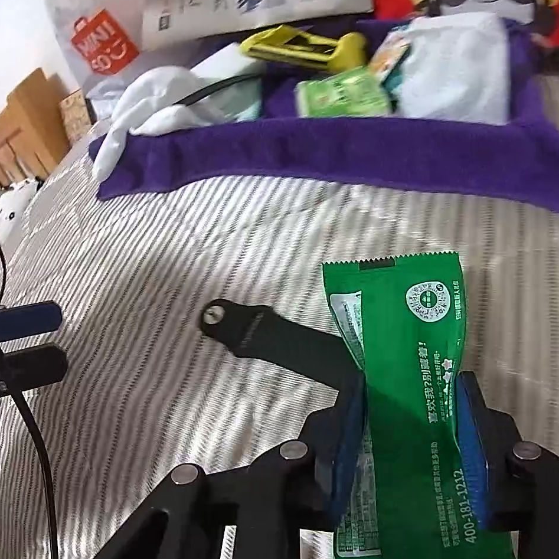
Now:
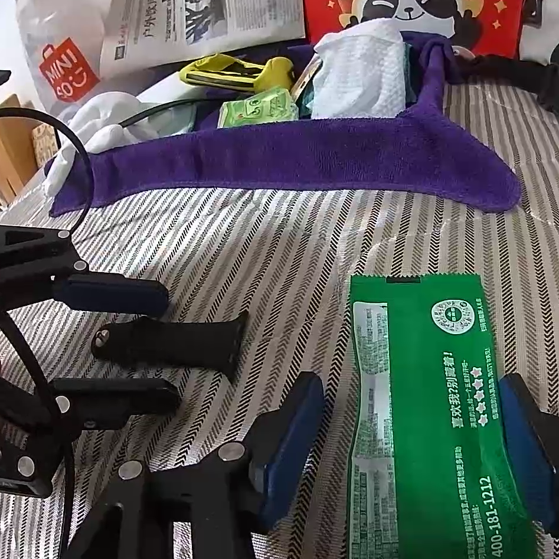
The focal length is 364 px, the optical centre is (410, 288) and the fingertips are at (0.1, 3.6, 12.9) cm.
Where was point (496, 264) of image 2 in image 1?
out of view
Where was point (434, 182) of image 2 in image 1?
[546, 196]
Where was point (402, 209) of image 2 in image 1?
[517, 222]
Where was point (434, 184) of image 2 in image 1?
[546, 198]
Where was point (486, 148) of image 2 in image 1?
out of view
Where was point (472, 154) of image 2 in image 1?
out of view
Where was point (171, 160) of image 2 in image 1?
[250, 147]
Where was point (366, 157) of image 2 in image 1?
[479, 164]
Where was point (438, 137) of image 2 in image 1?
[554, 152]
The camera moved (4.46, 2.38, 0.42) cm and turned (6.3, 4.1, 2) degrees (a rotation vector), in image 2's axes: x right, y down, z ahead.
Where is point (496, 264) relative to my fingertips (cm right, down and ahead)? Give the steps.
Same point in image 1: out of view, so can't triangulate
Estimated depth ≈ 16.0 cm
Right of the camera = (x - centre x) * depth / focal length = (496 - 410) * 16.0 / 364 = 3.8 cm
Down from the camera = (y - centre y) * depth / focal length = (264 - 288) * 16.0 / 364 = -1.1 cm
Offset = (right, down, depth) - fingertips = (3.8, -1.1, 16.0) - (0.1, 3.6, 12.9) = (3.7, -4.7, 3.1) cm
Between the fingers? no
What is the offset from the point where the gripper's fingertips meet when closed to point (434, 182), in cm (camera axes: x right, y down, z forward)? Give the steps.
Same point in image 1: (546, 196)
Lens distortion: too large to triangulate
Estimated depth ≈ 18.4 cm
Right of the camera ≈ 1.3 cm
Down from the camera ≈ -5.5 cm
Offset = (right, down, depth) - fingertips = (1.3, -5.5, 18.4) - (0.1, 3.6, 12.9) = (1.2, -9.1, 5.5) cm
Between the fingers? no
